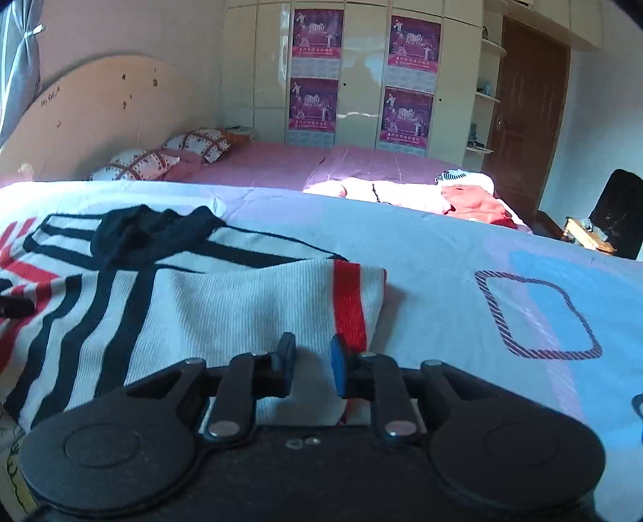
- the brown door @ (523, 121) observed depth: 217.7 cm
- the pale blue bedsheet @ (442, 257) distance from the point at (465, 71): 239.7 cm
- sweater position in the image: (241, 305)
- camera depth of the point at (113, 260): 22.8 cm
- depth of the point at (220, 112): 220.5 cm
